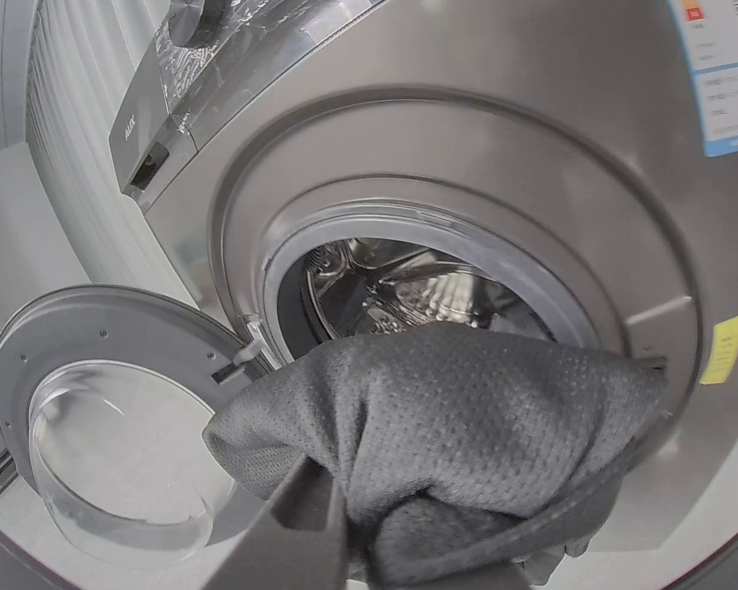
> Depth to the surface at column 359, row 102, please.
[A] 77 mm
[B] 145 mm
B
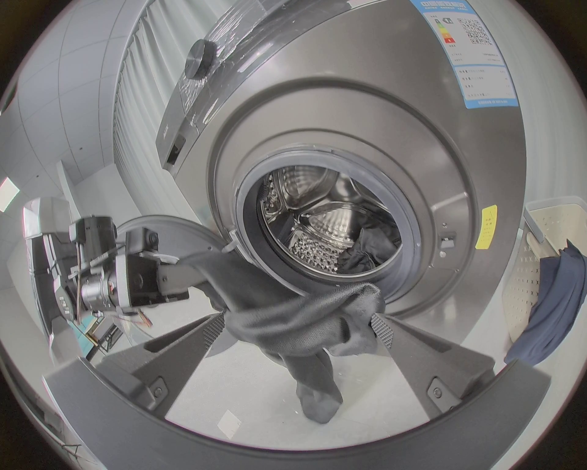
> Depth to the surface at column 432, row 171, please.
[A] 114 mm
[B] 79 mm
A
